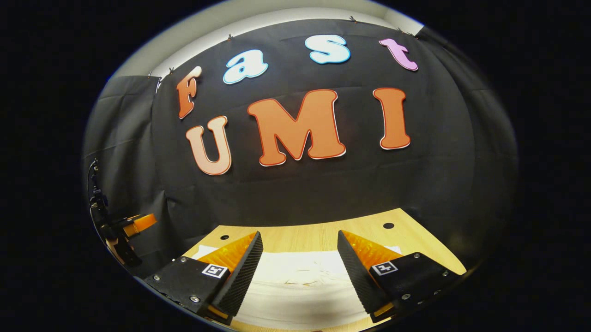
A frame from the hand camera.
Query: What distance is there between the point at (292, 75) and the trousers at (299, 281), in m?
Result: Looks like 0.790 m.
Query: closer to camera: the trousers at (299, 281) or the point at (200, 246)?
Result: the trousers at (299, 281)
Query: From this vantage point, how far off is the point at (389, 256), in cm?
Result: It's 8.0 cm away.
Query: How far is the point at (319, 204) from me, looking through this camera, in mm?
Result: Approximately 656 mm.
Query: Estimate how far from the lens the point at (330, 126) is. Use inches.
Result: Maybe 20.0 in.
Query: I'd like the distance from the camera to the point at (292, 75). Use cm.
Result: 44.8 cm, roughly.
